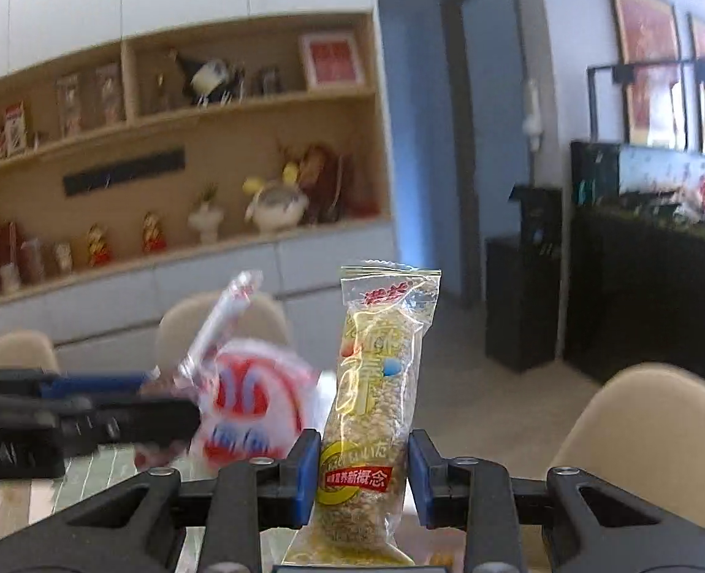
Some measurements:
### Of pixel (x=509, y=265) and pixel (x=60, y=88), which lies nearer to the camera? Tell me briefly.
Pixel (x=60, y=88).

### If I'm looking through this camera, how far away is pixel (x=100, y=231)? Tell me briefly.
Approximately 5.0 ft.

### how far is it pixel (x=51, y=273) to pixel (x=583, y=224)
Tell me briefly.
Looks like 7.9 ft.

